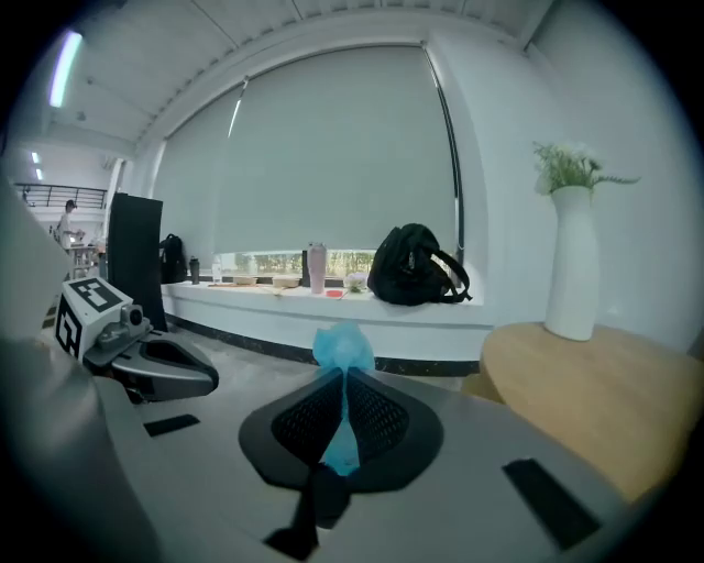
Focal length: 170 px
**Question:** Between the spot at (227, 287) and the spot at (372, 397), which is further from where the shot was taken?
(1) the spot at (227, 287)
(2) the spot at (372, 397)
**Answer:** 1

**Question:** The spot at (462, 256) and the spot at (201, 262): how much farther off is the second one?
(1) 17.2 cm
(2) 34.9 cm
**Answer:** 2

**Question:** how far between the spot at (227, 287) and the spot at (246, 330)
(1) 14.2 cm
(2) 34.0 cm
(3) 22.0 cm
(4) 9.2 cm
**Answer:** 2

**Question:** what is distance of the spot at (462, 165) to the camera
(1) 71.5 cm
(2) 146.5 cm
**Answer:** 1

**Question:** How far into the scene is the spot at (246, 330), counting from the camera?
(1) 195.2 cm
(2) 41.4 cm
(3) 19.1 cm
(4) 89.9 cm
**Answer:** 4

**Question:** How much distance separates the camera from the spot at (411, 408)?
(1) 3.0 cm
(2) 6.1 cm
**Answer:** 2

